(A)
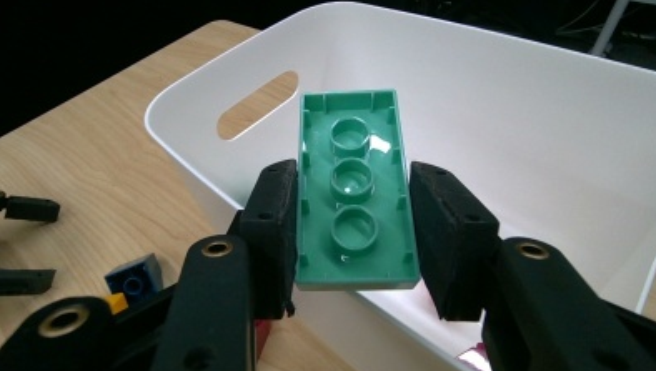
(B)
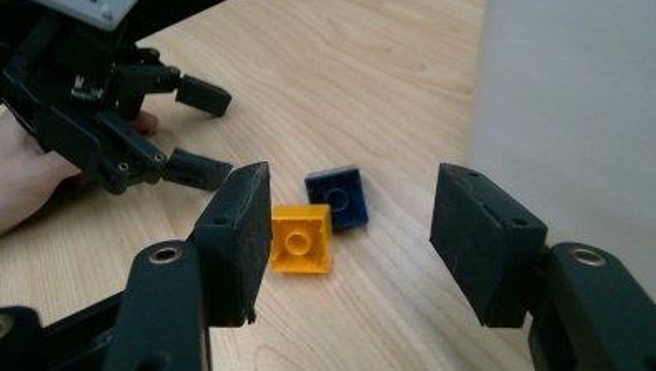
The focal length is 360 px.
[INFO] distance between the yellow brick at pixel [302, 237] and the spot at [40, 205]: 7.2 in
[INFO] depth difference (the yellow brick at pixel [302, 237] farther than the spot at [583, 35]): 3.3 in
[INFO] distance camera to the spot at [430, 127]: 10.2 in
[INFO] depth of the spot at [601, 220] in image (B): 5.6 in
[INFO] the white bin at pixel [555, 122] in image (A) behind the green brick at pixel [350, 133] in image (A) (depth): 3.6 in
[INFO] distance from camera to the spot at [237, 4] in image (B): 17.4 in
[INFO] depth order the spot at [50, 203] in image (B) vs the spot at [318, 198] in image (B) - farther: the spot at [50, 203] in image (B)
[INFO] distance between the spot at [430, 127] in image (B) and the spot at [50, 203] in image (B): 11.4 in
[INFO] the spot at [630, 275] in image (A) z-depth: 8.1 in
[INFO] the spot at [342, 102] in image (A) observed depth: 5.5 in
